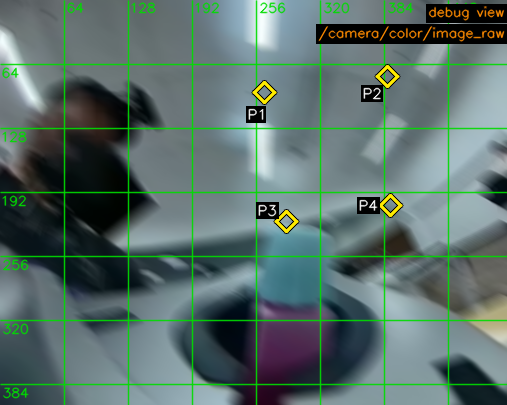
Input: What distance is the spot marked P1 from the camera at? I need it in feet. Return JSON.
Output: {"result_ft": 9.8}
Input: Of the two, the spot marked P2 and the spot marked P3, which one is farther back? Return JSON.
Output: {"result": "spot marked P3"}
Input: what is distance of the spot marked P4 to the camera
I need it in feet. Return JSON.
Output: {"result_ft": 16.8}
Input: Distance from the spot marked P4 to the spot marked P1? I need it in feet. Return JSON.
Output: {"result_ft": 19.4}
